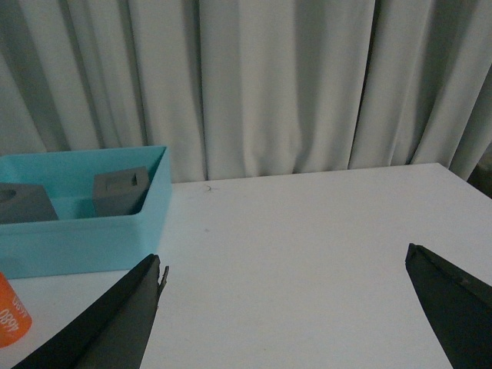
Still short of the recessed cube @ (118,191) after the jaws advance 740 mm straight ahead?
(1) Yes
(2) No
2
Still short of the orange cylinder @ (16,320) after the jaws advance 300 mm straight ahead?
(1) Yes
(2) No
2
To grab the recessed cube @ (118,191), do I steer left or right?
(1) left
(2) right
1
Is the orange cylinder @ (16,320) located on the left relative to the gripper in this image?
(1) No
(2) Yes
2
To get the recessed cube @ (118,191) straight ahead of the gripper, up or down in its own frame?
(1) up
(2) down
2
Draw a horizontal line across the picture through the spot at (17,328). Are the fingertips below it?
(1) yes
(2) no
2
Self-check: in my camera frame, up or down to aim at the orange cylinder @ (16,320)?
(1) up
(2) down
2
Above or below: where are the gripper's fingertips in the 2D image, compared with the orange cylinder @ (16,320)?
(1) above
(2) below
1
